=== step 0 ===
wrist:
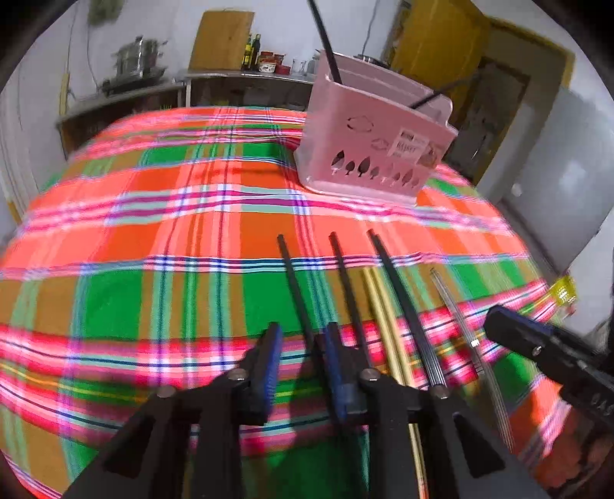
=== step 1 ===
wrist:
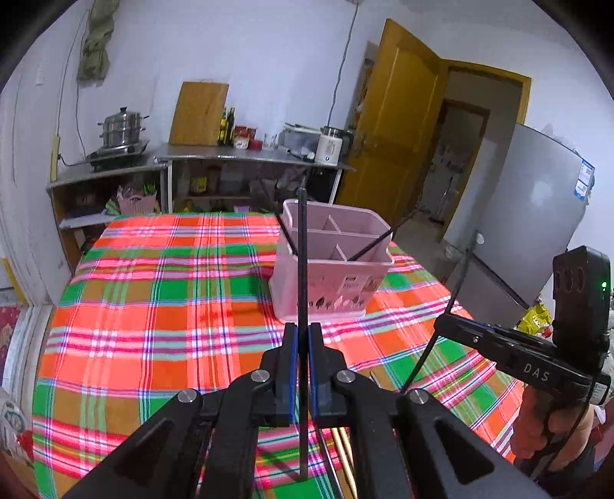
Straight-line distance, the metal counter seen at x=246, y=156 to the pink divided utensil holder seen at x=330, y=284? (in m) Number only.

1.098

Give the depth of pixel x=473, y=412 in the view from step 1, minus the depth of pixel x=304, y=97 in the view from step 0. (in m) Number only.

-1.014

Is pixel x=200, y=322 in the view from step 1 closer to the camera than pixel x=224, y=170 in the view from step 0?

no

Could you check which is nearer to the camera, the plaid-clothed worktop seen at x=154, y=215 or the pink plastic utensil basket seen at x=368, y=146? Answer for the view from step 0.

plaid-clothed worktop

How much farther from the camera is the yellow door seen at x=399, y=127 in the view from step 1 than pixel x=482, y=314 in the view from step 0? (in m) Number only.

1.279

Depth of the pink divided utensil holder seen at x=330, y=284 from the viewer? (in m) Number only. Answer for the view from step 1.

0.300

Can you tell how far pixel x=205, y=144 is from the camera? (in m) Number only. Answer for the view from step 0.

0.238

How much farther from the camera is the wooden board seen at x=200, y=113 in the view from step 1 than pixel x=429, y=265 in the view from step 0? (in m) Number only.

0.949

